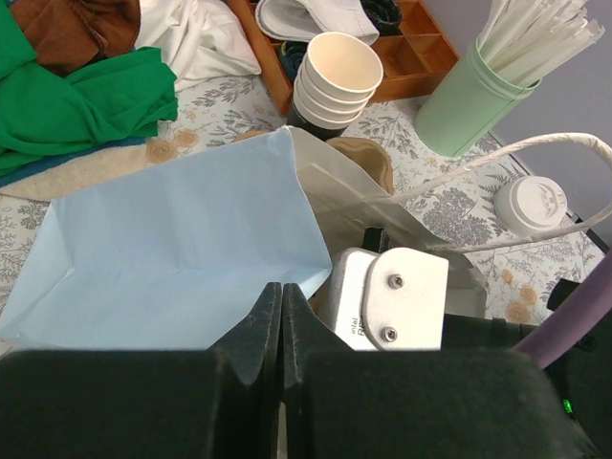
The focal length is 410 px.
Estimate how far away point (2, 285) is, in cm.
40.9
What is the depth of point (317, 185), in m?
0.19
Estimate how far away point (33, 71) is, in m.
0.40
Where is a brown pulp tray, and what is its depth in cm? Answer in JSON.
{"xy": [416, 53], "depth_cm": 67.7}
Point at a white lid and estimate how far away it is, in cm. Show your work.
Pixel: (537, 195)
Edge pixels: (510, 201), (567, 205)
Size in the image = √((567 - 510)² + (205 - 201)²) = 57 px
Real size ≈ 8.8 cm
Distance from the camera = focal length · real size / size in the image = 410 · 8.8 / 57 = 63.3 cm
